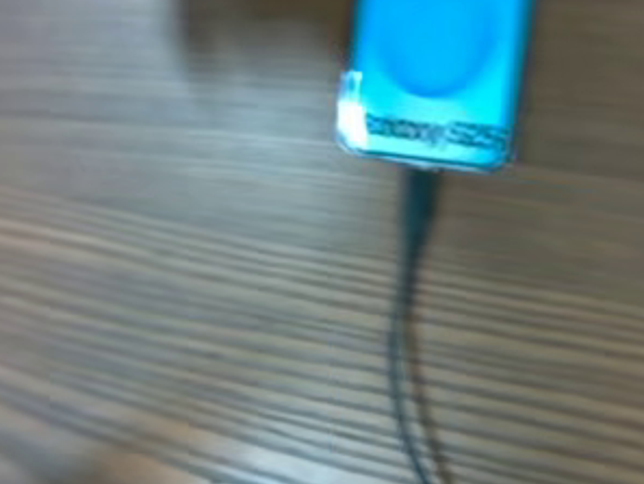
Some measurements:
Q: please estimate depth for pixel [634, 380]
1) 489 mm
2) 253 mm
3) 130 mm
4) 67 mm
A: 2) 253 mm
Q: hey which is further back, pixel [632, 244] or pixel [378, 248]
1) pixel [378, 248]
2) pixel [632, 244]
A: 1) pixel [378, 248]
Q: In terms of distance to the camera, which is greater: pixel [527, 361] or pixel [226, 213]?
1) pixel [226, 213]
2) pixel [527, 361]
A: 1) pixel [226, 213]
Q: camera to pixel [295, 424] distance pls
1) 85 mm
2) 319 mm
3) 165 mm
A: 2) 319 mm
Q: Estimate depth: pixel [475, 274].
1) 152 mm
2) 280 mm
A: 2) 280 mm
